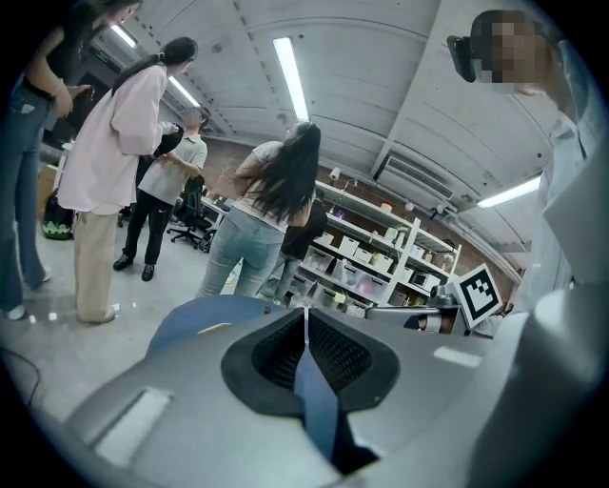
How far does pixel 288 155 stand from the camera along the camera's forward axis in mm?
573

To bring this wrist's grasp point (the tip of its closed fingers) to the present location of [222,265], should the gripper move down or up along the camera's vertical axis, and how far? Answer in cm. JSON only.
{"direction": "down", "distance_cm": 6.8}

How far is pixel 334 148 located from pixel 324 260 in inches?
87.95

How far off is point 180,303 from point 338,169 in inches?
105.76

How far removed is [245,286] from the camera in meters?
0.732

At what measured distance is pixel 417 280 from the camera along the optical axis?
2107 millimetres

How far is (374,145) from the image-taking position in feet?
6.726

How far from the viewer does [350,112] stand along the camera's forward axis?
5.471ft

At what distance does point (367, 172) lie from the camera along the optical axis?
110.25 inches

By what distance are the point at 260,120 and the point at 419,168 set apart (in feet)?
10.821

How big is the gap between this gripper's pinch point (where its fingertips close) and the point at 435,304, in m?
0.208

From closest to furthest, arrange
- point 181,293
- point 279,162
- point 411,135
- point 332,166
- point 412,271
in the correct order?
point 279,162
point 181,293
point 411,135
point 412,271
point 332,166

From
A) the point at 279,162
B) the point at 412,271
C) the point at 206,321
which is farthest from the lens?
the point at 412,271

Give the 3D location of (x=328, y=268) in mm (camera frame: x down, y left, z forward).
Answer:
(429, -339, 2166)

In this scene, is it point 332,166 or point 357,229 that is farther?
point 332,166

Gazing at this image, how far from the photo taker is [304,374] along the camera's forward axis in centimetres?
24.3

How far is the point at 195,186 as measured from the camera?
197.8 centimetres

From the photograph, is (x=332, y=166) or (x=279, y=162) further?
(x=332, y=166)

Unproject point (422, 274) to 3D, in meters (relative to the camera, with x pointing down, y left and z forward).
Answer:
(0.580, -1.942, 1.993)

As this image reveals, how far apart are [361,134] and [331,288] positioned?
101.59 inches

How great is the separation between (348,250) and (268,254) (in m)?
1.567

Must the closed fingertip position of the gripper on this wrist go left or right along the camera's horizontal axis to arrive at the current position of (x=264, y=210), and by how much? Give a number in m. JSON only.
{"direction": "left", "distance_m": 0.196}

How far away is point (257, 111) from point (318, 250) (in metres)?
3.044

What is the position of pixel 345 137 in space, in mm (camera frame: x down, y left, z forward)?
(-1818, -695, 2195)

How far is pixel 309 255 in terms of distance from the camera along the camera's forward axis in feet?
6.939

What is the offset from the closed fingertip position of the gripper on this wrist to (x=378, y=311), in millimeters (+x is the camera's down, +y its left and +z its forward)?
(49, -95, 74)

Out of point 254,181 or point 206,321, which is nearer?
point 206,321
